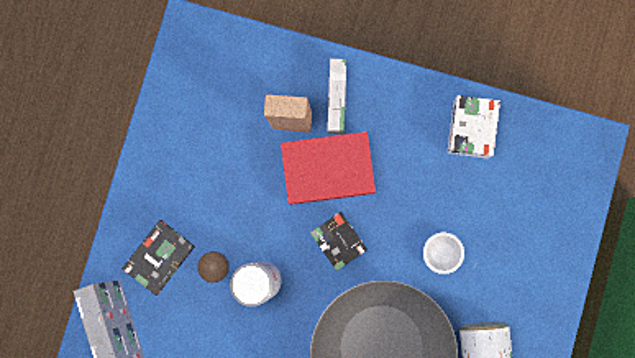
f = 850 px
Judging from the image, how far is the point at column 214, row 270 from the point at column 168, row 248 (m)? 0.079
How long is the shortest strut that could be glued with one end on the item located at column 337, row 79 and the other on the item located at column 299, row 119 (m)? 0.024
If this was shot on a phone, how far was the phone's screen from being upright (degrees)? 85
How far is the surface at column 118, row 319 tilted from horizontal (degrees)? 90
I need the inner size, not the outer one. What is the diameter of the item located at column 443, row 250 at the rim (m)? 0.047
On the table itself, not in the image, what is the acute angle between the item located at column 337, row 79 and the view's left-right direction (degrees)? 88
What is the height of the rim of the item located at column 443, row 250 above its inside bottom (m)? 0.020
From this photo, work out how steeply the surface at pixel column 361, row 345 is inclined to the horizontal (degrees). 0
